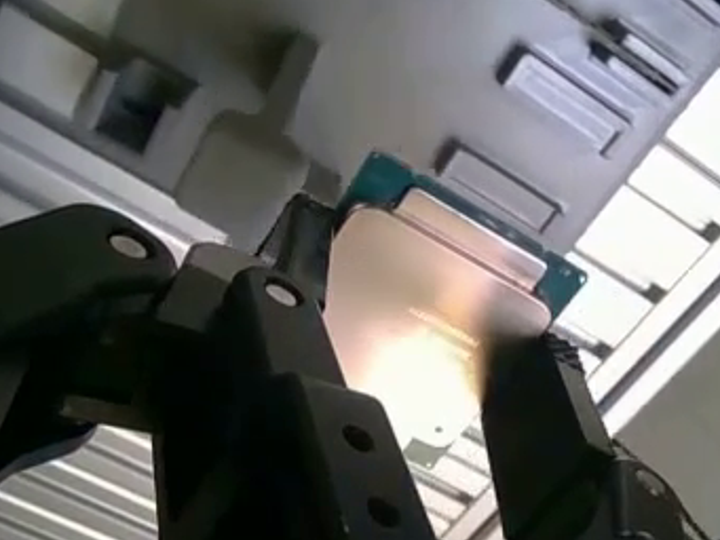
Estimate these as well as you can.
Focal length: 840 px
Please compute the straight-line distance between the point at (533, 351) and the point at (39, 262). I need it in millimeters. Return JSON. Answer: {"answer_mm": 87}
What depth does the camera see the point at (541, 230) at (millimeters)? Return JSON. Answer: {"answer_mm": 372}
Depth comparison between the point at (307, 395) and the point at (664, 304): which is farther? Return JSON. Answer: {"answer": "point at (664, 304)"}
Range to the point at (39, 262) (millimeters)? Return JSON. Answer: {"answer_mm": 96}
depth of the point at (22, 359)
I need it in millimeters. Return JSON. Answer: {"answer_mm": 90}
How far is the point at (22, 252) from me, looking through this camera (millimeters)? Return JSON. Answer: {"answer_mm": 96}
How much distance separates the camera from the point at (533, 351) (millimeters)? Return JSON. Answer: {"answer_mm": 149}
